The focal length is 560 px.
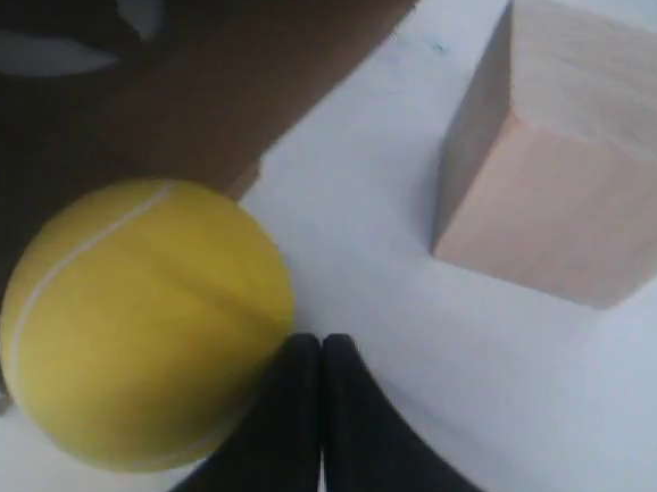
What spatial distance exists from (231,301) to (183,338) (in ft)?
0.036

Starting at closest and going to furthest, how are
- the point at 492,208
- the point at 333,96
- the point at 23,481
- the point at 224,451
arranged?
the point at 224,451 → the point at 23,481 → the point at 492,208 → the point at 333,96

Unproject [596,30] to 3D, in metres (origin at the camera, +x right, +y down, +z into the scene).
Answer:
(0.078, -0.063, 0.165)

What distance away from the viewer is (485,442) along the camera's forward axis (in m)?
0.150

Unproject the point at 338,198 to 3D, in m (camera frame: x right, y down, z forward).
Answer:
(0.003, -0.016, 0.189)

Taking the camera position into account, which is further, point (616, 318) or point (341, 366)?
point (616, 318)

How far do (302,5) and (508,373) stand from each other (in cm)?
17.3

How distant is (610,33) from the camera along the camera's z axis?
16.5cm

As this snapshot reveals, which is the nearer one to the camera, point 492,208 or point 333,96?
point 492,208

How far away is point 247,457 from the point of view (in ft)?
0.241

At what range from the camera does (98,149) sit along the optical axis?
0.582 feet

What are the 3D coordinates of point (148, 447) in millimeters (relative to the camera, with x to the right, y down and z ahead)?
(-32, 36, 101)

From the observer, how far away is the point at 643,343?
0.178 meters

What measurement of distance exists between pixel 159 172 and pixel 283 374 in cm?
10.3

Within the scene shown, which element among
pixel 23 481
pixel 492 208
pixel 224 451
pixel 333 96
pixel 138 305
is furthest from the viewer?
pixel 333 96

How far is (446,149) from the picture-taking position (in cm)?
20.4

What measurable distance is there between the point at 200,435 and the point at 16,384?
0.109ft

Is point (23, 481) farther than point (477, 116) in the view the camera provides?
No

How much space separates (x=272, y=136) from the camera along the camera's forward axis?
0.198 metres

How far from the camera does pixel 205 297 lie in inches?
4.04

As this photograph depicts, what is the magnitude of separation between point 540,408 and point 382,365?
0.045 m

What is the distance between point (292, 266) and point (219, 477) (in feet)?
0.341

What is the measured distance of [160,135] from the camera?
186mm
